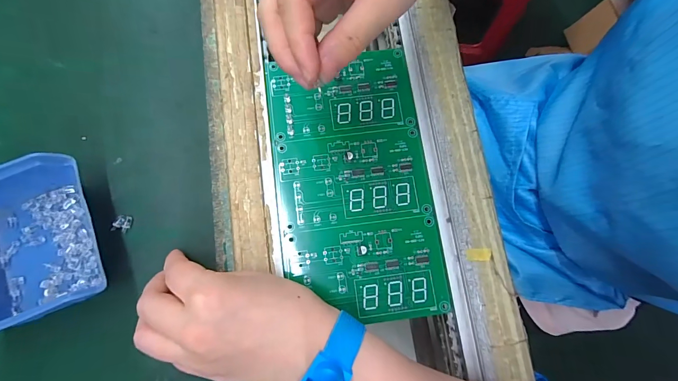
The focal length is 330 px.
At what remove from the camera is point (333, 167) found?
0.28 meters

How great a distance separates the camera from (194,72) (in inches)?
11.39

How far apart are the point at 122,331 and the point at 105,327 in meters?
0.01

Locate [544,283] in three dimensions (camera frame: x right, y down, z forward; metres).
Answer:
(0.232, 0.105, 0.374)

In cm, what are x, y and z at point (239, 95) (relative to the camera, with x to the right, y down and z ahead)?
(-8.4, -8.0, 28.0)

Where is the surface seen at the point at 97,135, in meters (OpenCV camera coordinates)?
(-0.197, -0.045, 0.272)

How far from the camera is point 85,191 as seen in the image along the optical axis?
25.9 cm

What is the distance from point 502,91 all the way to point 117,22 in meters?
0.41

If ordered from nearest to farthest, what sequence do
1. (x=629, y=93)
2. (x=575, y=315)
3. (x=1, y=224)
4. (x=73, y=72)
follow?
(x=629, y=93), (x=1, y=224), (x=73, y=72), (x=575, y=315)

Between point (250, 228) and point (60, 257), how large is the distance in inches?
5.57

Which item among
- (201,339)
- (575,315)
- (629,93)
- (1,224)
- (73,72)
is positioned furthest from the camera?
(575,315)

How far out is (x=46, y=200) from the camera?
25.5 cm

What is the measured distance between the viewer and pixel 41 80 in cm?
28.2

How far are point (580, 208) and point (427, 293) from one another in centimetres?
15.7

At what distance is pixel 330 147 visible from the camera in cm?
28.3

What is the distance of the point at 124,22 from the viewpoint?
29.1 centimetres

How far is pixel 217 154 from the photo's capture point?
0.877 feet

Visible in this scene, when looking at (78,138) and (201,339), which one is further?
(78,138)

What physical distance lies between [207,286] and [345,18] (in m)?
0.17

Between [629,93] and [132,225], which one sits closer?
[629,93]

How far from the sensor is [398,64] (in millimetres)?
299

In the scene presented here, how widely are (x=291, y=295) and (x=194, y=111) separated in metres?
0.18
